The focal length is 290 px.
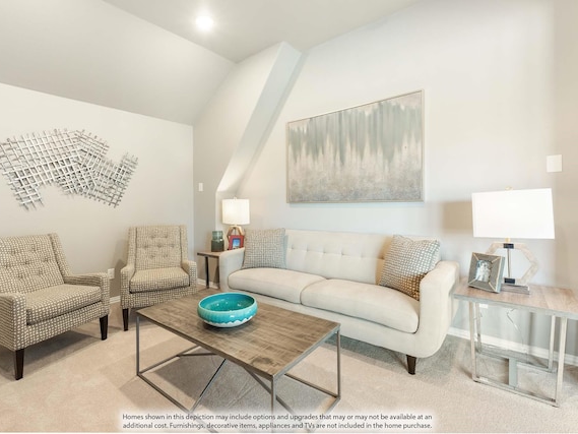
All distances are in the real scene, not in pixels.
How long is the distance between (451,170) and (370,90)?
3.52ft

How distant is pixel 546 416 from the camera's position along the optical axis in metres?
1.56

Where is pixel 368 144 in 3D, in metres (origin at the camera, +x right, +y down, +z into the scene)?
(0.76, -0.70, 2.83)

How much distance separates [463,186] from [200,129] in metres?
3.21

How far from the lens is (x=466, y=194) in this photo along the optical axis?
2391 millimetres

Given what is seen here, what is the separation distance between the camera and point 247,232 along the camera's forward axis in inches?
126

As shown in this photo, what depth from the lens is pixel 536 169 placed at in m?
2.13

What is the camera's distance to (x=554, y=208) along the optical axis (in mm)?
2068

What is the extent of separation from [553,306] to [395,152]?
1.57 metres

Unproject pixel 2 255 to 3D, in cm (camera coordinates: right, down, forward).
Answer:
(-231, 31, 224)

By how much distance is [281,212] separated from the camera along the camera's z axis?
3550mm

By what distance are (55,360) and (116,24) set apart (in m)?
2.81

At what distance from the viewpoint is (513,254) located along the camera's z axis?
2.24 meters

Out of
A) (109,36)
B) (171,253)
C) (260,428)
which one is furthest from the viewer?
(171,253)

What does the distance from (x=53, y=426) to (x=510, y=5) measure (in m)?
3.90

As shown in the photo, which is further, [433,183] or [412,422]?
[433,183]

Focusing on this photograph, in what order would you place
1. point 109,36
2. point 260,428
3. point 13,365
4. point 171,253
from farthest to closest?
point 171,253 > point 109,36 > point 13,365 > point 260,428

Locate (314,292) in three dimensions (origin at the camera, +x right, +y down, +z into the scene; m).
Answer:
(0.20, 0.60, 2.31)

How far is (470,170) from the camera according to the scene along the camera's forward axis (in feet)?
7.77

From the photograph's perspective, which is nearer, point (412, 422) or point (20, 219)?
point (412, 422)

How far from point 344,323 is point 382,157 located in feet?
5.09

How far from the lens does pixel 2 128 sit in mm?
2504

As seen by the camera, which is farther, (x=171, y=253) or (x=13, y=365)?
(x=171, y=253)
